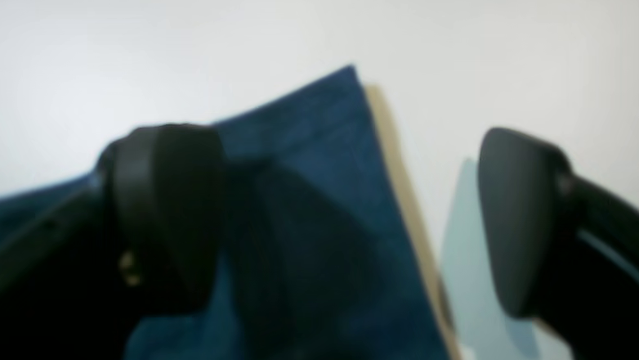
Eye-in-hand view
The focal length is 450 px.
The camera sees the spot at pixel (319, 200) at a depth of 5 inches.
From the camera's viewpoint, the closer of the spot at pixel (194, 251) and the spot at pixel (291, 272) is the spot at pixel (194, 251).
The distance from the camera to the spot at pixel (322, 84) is 5 inches.
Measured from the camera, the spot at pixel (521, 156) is 3 inches away.
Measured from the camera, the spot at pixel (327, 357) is 4 inches away.
